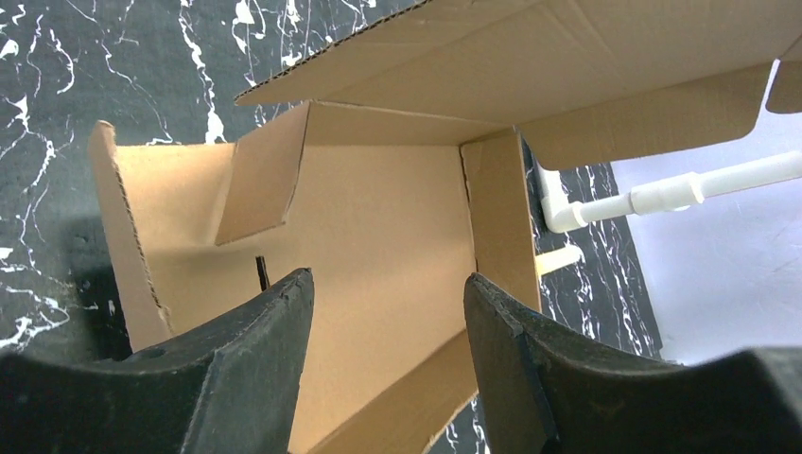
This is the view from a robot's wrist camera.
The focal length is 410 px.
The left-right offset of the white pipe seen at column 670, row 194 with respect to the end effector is 30 cm right.
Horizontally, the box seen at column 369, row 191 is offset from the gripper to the left.
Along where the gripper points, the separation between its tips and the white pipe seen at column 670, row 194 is 23 cm.
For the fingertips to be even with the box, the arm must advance 13 cm.
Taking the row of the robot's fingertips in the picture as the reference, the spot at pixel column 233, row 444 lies below it.
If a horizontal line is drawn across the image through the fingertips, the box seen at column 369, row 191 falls above it.
